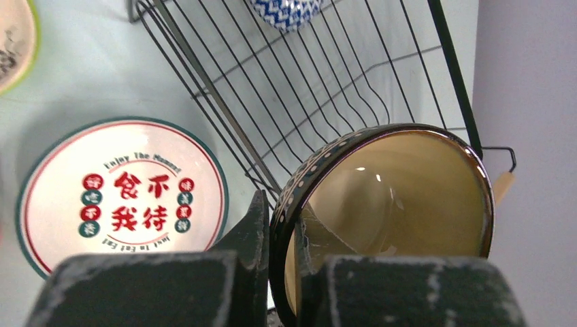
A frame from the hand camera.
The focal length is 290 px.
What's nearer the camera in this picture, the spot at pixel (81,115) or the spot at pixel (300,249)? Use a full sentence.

Of the spot at pixel (81,115) and the spot at pixel (300,249), the camera is closer to the spot at pixel (300,249).

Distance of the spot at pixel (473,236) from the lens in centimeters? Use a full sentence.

The range from the camera to the spot at pixel (473,236) is 14.8 cm.

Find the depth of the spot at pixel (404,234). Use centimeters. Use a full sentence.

Looking through the camera, the spot at pixel (404,234) is about 17.1 cm away.

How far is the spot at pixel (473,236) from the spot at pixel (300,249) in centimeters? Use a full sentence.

The Euclidean distance from the spot at pixel (473,236) to the spot at pixel (300,249) measures 11.5 cm.

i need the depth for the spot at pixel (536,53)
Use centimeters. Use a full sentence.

From the lens, the spot at pixel (536,53) is about 66.3 cm away.

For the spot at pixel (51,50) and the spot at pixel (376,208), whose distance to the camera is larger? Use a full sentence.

Between the spot at pixel (51,50) and the spot at pixel (376,208), the object deeper in the scene is the spot at pixel (51,50).

